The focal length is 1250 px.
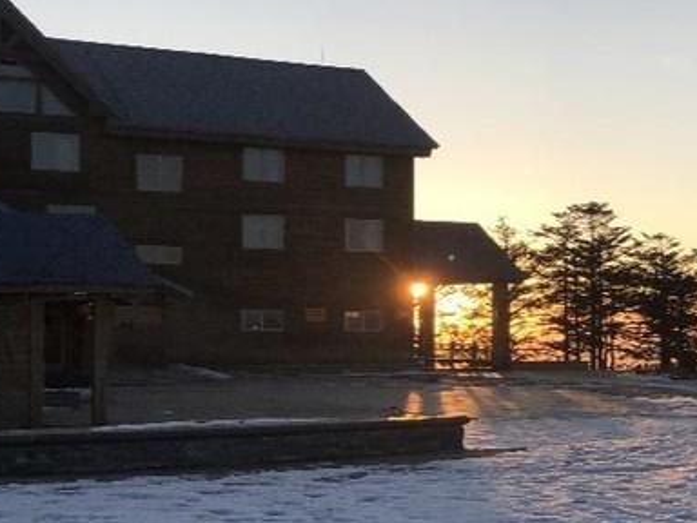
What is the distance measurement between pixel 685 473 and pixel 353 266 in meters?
30.3

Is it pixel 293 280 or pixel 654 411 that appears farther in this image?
pixel 293 280

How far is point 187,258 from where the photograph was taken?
42.6 meters

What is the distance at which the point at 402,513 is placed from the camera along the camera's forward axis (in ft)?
38.6

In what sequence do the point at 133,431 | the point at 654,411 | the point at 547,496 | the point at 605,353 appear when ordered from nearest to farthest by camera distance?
the point at 547,496 → the point at 133,431 → the point at 654,411 → the point at 605,353

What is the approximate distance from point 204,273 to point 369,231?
6158 mm

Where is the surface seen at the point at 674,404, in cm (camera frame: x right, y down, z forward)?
(737, 323, 2779)

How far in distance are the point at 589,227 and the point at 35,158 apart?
26.6 m

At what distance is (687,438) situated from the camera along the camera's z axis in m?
19.2

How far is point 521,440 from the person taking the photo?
766 inches

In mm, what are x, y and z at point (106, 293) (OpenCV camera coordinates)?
(-3906, 522, 20850)

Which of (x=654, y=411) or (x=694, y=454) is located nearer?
(x=694, y=454)

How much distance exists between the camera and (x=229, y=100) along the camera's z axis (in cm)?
4436

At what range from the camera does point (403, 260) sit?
45107 millimetres

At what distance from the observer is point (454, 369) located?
152ft

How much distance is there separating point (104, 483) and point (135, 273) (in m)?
7.39

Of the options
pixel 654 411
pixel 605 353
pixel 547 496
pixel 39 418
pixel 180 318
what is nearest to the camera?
pixel 547 496

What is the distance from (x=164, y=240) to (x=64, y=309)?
5107mm

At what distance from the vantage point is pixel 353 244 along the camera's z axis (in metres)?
44.8

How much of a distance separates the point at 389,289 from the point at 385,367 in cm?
284

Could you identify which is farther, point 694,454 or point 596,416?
point 596,416

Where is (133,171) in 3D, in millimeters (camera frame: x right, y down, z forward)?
(-6971, -2932, 41911)

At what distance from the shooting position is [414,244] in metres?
46.5
